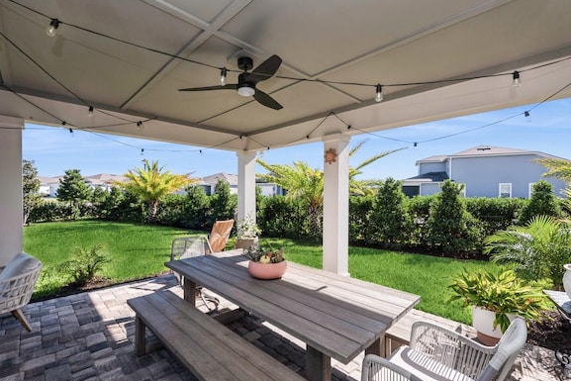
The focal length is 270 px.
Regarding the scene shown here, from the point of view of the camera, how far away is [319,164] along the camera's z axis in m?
7.95

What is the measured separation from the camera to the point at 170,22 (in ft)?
6.98

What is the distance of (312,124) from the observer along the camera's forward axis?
4.87 meters

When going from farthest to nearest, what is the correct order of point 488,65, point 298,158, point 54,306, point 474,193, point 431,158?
1. point 431,158
2. point 474,193
3. point 298,158
4. point 54,306
5. point 488,65

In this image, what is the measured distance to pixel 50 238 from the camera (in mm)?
8571

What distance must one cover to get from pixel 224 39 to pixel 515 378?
3.81 metres

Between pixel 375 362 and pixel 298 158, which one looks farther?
pixel 298 158

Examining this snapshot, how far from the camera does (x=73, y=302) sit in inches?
149

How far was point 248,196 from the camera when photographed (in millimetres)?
6547

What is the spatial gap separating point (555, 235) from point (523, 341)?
2.36 meters

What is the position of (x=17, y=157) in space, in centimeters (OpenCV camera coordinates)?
(-352, -43, 353)

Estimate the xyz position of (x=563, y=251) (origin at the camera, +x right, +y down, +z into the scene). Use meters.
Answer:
(2.95, 0.65, 2.82)

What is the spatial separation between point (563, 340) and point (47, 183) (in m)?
34.1

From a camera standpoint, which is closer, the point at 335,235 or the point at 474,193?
the point at 335,235

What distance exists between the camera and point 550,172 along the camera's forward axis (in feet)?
11.6

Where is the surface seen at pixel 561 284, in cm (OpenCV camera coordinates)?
(293, 100, 282)

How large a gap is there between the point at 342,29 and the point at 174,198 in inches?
460

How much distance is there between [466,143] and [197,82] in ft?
53.0

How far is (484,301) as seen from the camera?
2.42 m

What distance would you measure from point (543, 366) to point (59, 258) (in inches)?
332

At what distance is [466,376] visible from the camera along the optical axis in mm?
1673

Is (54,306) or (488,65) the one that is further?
(54,306)

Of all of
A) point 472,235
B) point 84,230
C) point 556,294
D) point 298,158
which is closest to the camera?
point 556,294
